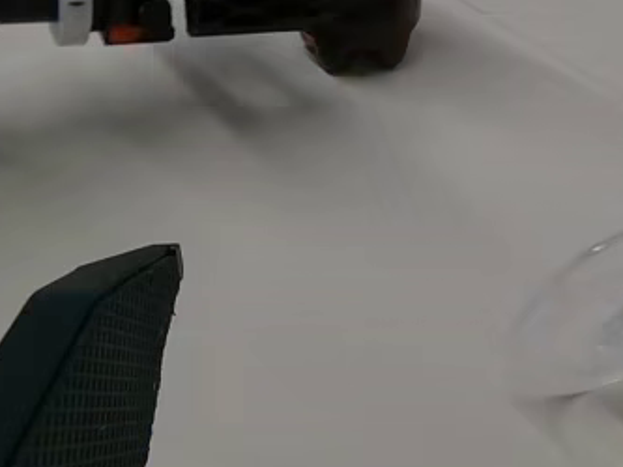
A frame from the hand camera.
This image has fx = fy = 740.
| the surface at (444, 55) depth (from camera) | 14.2 in. |
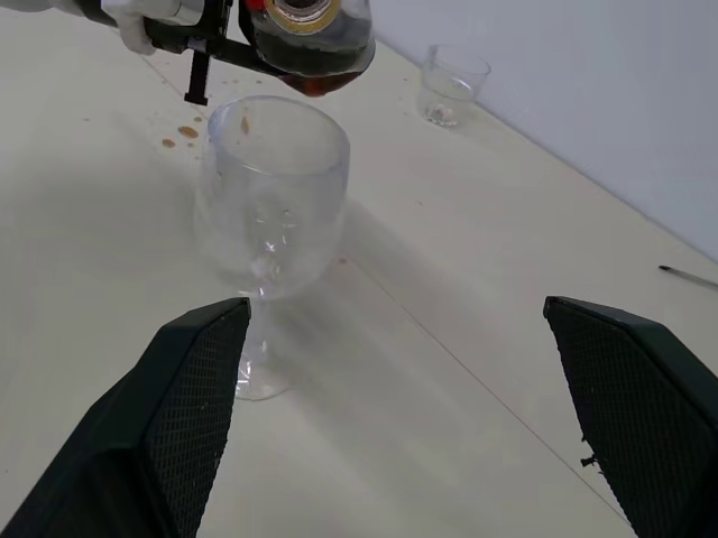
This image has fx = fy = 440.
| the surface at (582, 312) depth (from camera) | 3.5 in. |
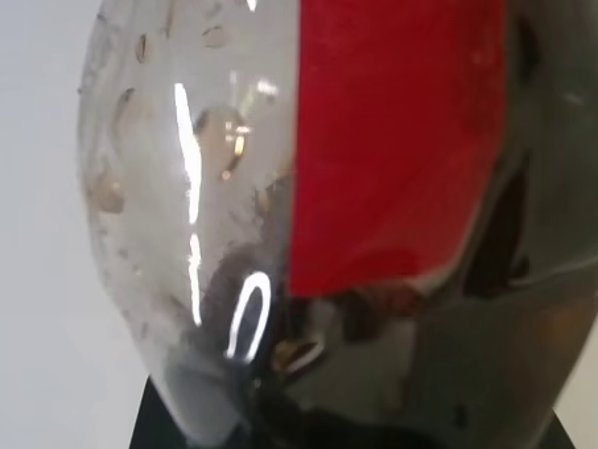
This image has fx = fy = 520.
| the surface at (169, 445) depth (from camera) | 2.5 in. |
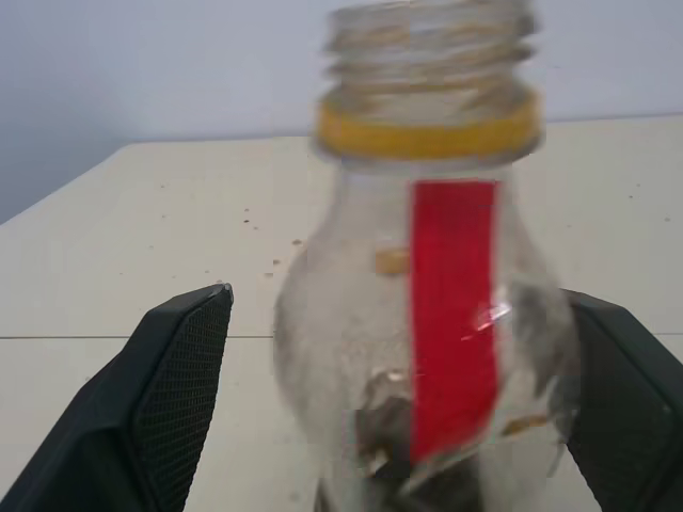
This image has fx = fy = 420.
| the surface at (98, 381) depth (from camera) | 2.4 in. |
